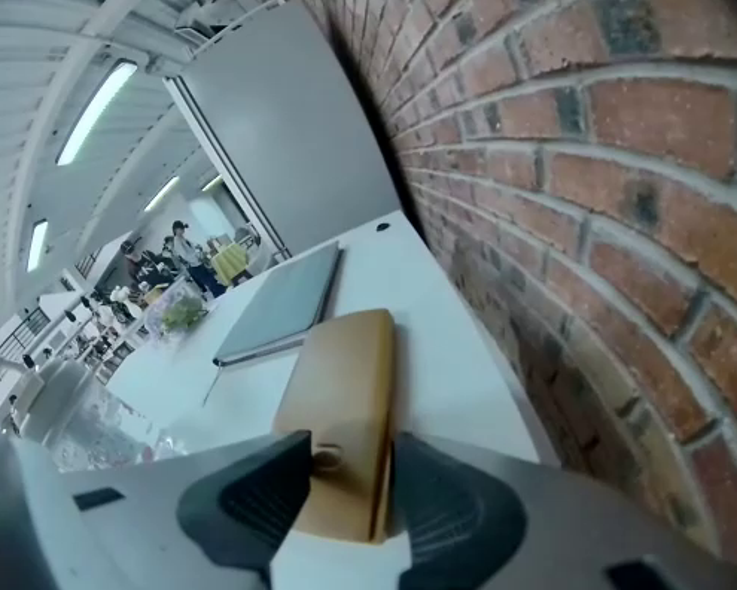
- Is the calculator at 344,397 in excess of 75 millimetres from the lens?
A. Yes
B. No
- A
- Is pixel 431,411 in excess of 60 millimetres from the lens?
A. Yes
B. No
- A
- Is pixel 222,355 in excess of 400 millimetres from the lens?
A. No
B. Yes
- A
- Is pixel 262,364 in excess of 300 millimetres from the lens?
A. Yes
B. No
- B
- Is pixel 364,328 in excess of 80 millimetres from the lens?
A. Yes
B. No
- A
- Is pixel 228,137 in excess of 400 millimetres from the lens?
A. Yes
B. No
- A
